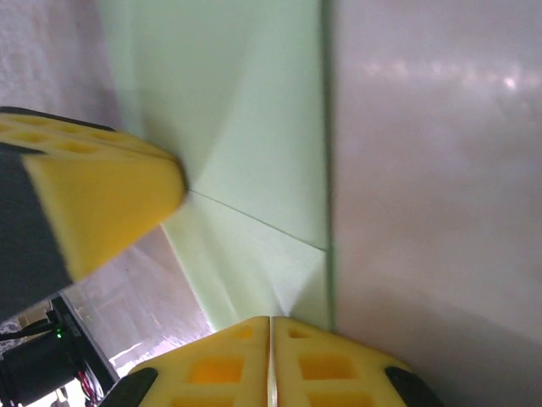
Input: From this vantage point, how far off is the surface at (179,13)? Roughly is fine.
Output: 88 mm.
Input: From where this photo was taken, how far away is the surface at (217,201)? Roughly is fine.
Output: 99 mm.
Input: Which of the surface at (62,237) and the surface at (395,247) is at the greater distance from the camera?
Output: The surface at (62,237).
Input: What's the camera depth reading for the surface at (266,244)? Roughly is fine.
Output: 88 mm.
Input: Looking at this photo, is the surface at (106,302) or the surface at (318,363) farther from where the picture was taken?
Output: The surface at (106,302).
Input: Give me the direct distance from the surface at (217,201) to the surface at (62,237). Roughly is fine.
Output: 41 mm.
